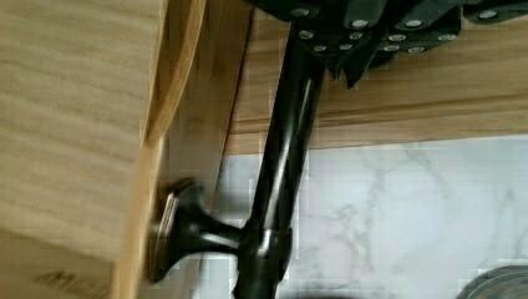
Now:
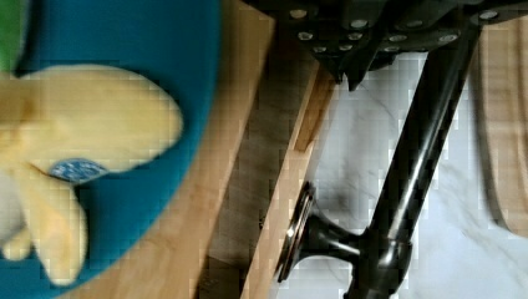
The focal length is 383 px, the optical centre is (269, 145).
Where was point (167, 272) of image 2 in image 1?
out of view
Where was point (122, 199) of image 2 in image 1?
out of view
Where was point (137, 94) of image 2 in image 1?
out of view
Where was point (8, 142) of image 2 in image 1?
out of view
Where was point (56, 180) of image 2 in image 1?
out of view
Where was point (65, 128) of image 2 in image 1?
out of view
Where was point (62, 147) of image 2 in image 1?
out of view
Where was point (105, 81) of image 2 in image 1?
out of view
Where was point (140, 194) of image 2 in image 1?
out of view
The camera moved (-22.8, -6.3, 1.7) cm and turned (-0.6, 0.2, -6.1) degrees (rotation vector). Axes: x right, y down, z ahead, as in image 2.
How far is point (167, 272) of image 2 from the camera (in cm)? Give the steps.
Same point in image 1: out of view, so can't triangulate
Depth ~ 18.0 cm
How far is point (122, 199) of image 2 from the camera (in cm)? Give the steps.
Same point in image 1: out of view, so can't triangulate
Depth ~ 16.6 cm
